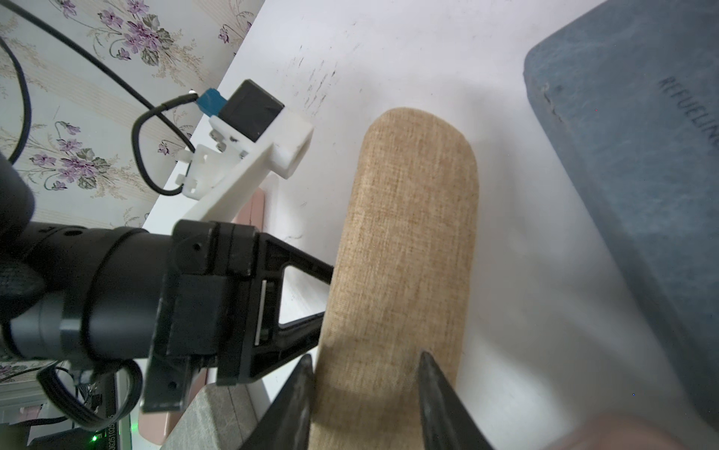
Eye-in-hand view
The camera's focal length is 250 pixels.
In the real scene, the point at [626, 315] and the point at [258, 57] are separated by 47.4 centimeters, point to point.
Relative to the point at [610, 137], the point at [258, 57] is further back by 28.8 centimeters.
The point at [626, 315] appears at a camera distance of 10.4 centimeters.
